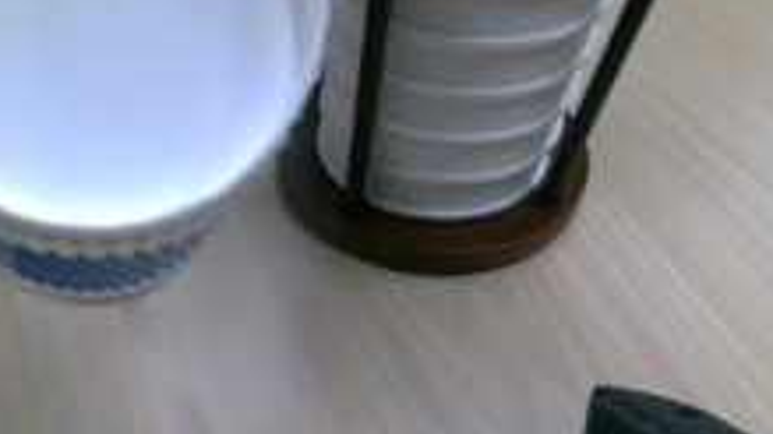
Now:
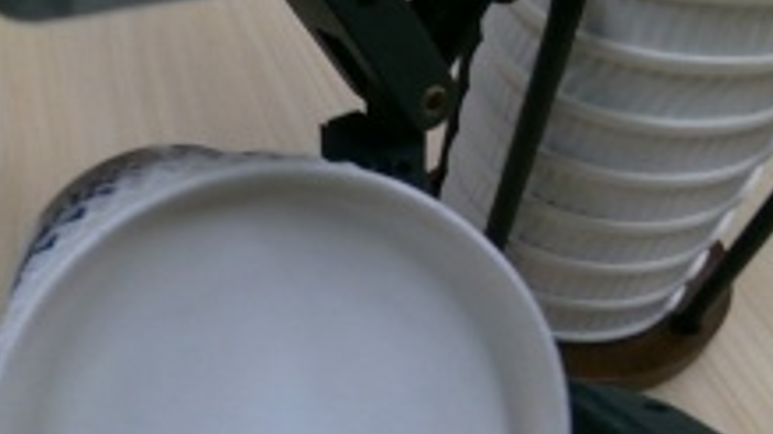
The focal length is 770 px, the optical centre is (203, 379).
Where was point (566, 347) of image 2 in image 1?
[439, 225]
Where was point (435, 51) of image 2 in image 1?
out of view
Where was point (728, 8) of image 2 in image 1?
out of view
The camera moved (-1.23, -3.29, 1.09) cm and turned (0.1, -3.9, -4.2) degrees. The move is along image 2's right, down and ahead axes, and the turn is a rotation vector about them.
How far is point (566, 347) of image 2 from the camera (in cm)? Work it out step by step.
In image 1: (439, 225)
Lens distortion: small
With the camera's turn undone = (439, 225) rotated by (-0.1, 3.9, 4.2) degrees = (508, 243)
Shift in y = 243 - 347 = -104 px
Pixels from centre = 243 - 379 = -136 px
Depth = (focal length · move down - pixels from centre · move ahead) / shift = (770 · (-3.29) - (-136) · 1.09) / (-104) = (-2533.3 - (-148.24)) / (-104) = -2385.06 / (-104) = 22.9 cm
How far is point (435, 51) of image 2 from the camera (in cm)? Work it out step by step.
In image 1: out of view, so can't triangulate
Depth ≈ 12.2 cm
